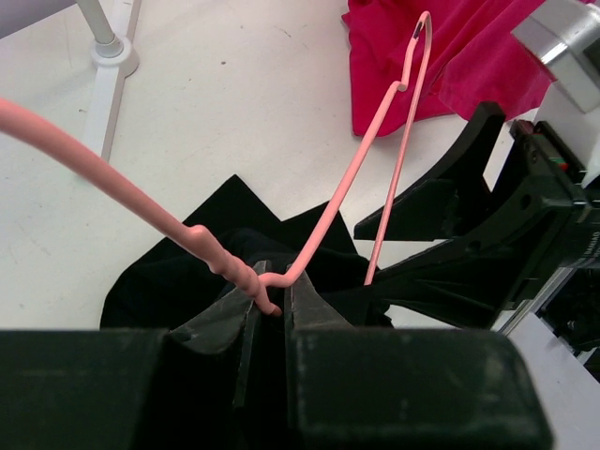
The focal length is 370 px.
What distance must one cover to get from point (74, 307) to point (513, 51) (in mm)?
497

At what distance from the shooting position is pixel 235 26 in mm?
562

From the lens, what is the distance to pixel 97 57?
492 mm

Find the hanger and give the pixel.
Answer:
[375,122]

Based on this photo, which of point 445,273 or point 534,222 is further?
point 445,273

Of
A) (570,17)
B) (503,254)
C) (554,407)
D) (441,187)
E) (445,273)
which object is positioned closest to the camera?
(570,17)

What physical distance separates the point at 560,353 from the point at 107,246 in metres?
0.57

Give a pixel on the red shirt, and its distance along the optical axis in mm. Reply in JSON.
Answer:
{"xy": [469, 56], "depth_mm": 319}

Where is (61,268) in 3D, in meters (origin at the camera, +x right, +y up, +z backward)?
(-0.273, -0.047, -0.430)

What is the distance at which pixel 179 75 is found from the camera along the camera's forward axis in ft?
1.73

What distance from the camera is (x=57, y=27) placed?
0.53 m

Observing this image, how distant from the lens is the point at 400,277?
215mm

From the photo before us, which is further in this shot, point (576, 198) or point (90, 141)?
point (90, 141)

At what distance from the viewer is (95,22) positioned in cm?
44.9

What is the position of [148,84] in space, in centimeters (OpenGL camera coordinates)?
(-20.4, 20.3, -51.7)

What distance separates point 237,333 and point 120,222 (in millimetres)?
427

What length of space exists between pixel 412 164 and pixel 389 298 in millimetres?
330

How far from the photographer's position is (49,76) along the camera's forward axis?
1.664ft

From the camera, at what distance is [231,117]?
51.2 cm
